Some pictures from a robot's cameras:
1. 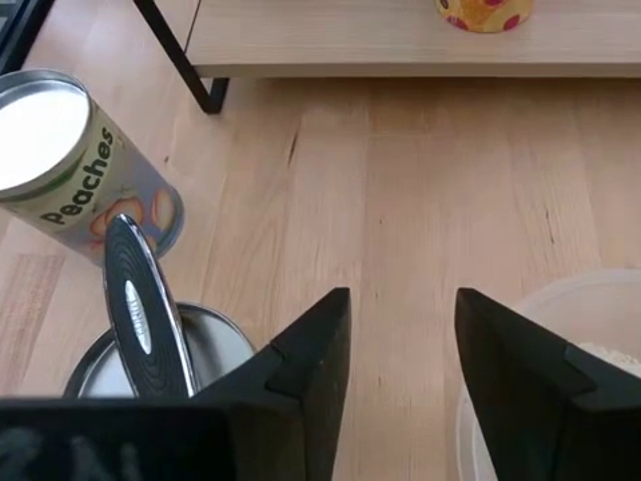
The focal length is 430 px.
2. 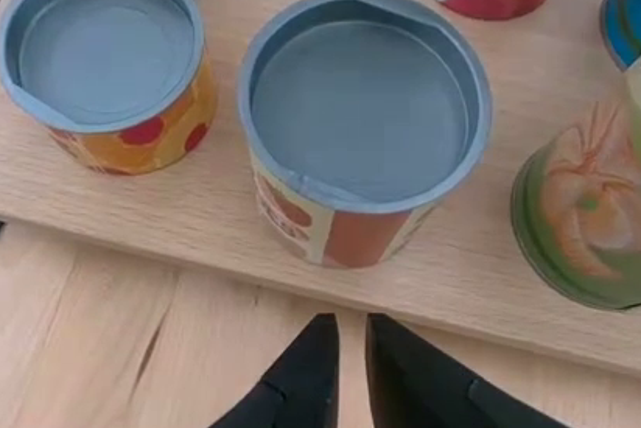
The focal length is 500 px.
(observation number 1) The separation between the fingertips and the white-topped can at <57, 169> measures 170mm.
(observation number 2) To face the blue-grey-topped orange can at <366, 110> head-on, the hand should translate 4mm to the right and 46mm up.
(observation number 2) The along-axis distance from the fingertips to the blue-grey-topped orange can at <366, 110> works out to 40mm.
